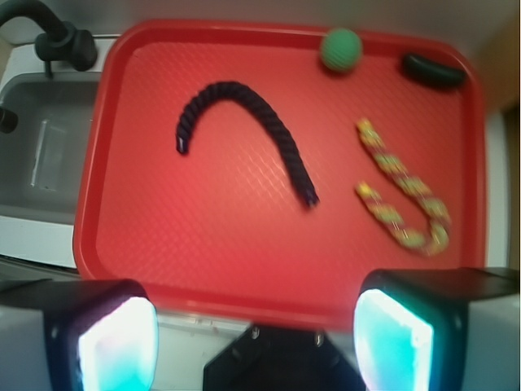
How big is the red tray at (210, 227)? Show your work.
Physical size ≈ 40.0 cm
Edges: (86, 158), (485, 193)
Size in pixels = √((485 - 86)² + (193 - 158)²) = 401 px
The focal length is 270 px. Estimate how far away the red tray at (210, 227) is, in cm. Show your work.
Distance = focal length × physical size / size in pixels = 270 × 40.0 / 401 = 26.9 cm
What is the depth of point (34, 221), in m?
0.291
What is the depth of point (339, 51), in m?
0.253
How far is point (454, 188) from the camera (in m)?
0.257
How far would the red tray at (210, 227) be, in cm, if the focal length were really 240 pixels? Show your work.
Distance = focal length × physical size / size in pixels = 240 × 40.0 / 401 = 23.9 cm
